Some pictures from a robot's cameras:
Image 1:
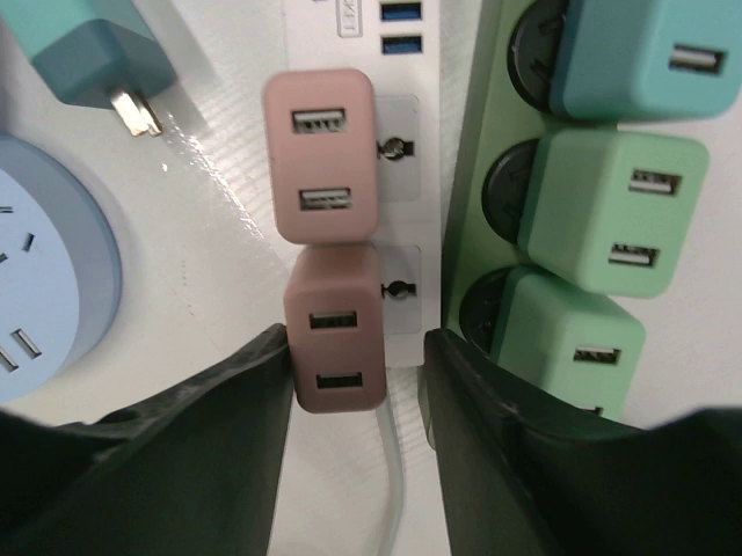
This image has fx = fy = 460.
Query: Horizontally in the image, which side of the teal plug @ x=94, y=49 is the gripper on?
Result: right
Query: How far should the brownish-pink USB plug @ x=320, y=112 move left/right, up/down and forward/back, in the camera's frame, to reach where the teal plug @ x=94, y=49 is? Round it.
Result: left 7 centimeters; up 3 centimeters; forward 3 centimeters
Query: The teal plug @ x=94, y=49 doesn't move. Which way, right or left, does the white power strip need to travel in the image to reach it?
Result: left
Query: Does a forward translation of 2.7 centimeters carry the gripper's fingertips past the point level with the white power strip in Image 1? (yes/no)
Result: no
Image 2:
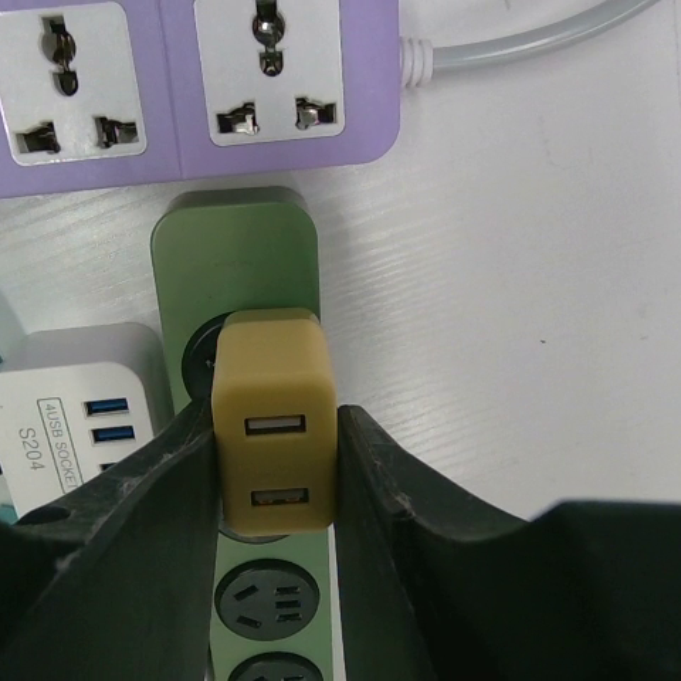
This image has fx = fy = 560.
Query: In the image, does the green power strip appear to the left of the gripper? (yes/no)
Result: yes
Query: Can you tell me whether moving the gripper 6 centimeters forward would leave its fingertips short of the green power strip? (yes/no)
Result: no
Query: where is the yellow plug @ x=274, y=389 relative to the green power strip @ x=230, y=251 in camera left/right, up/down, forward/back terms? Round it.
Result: right 1 centimeter; down 3 centimeters; back 3 centimeters
